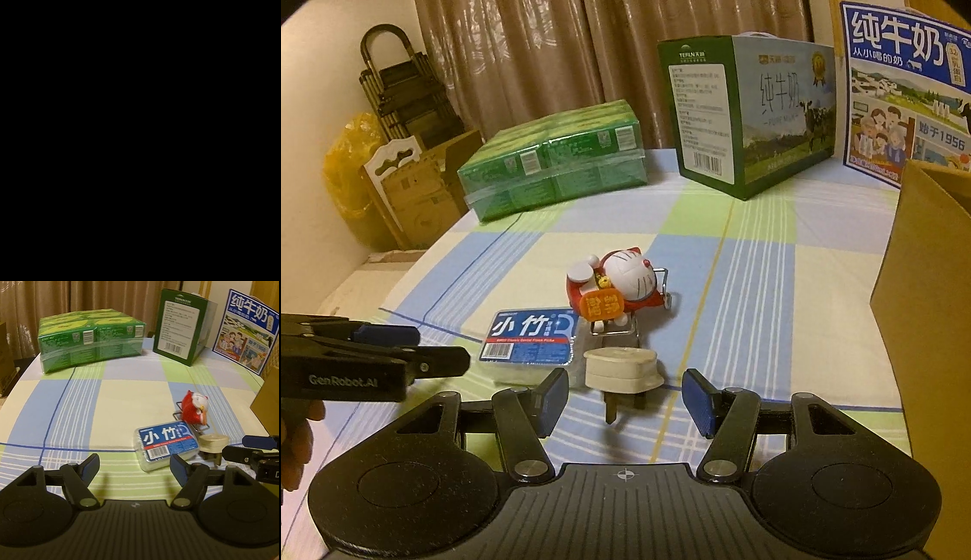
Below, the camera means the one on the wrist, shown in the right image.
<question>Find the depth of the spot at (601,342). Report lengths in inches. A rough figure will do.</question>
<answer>9 in.</answer>
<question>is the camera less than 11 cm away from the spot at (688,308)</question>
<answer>No.</answer>
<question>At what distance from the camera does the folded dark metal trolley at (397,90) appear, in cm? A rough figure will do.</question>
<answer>114 cm.</answer>
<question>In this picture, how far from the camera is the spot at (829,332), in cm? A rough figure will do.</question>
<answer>21 cm.</answer>
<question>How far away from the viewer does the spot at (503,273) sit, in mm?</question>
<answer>350 mm.</answer>
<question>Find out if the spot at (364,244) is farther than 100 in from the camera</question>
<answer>No.</answer>
